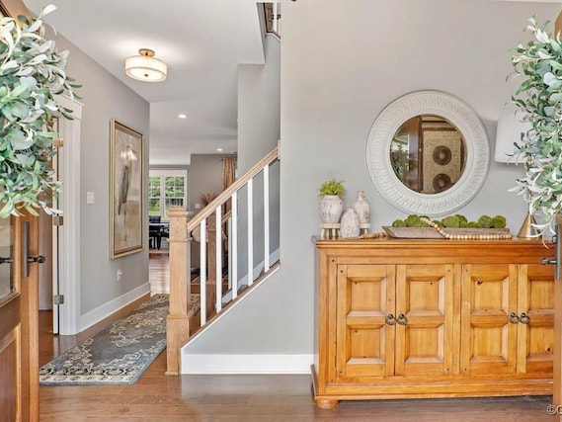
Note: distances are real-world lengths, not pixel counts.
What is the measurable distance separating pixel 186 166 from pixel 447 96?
31.7ft

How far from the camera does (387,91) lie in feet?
8.43

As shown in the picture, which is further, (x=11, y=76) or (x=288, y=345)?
(x=288, y=345)

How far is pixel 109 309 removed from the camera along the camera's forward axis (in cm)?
397

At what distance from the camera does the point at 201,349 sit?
259 cm

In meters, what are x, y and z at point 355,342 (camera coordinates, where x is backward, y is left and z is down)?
(-2.13, -0.44, 0.78)

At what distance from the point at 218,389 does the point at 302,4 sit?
2.69m

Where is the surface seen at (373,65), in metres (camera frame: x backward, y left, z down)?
(-2.57, -0.67, -1.04)

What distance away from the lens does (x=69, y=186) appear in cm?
342

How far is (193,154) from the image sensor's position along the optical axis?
10068 mm

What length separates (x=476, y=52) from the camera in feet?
8.40

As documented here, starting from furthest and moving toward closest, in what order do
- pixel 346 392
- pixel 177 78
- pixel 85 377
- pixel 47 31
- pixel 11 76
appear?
pixel 177 78 > pixel 47 31 > pixel 85 377 > pixel 346 392 > pixel 11 76

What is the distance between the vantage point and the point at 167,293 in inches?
202

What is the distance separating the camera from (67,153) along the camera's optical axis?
340 centimetres

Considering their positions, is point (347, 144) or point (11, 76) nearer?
point (11, 76)

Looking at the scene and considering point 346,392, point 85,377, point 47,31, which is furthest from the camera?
point 47,31

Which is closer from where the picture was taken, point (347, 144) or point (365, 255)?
point (365, 255)

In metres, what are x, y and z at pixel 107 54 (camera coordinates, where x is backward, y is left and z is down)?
(-3.49, 1.65, -1.49)

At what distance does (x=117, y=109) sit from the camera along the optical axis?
4.15 metres

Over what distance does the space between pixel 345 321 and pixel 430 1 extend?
2.29 metres

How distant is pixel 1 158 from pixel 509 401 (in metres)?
2.79

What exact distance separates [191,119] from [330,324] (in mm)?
4740

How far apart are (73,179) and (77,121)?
56 centimetres
